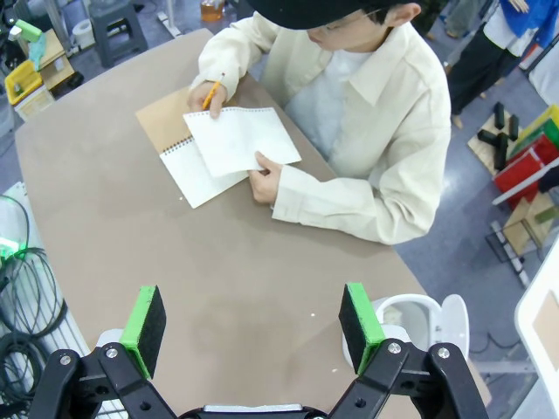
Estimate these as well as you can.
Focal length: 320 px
Tell me the distance from the camera to pixel (x=500, y=259).
162.4 cm.
How far does pixel (x=449, y=212) lie from the point of view of this shot?
167.4 cm.
Is pixel (x=186, y=402) more than 92 cm from where the picture was taken?
No.
What is the Euclidean distance between pixel (x=389, y=379) and pixel (x=424, y=126)?
48.8 cm.
